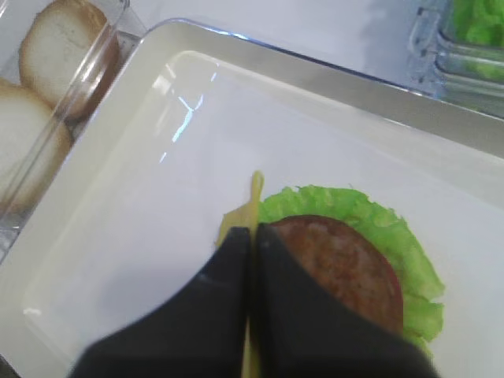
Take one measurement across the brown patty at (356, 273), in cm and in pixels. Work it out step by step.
True size ≈ 6.5 cm
Edge pixels: (291, 216), (401, 313)
Size in the image = sqrt((401 - 291)^2 + (313 - 216)^2) = 147 px
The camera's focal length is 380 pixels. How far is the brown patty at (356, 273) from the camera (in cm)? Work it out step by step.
Distance from the camera = focal length * true size / size in the image = 380 * 6.5 / 147 = 16.8 cm
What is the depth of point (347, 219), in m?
0.199
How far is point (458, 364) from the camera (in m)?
0.183
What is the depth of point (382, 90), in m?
0.217
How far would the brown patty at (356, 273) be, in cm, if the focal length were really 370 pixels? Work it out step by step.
Distance from the camera = focal length * true size / size in the image = 370 * 6.5 / 147 = 16.4 cm
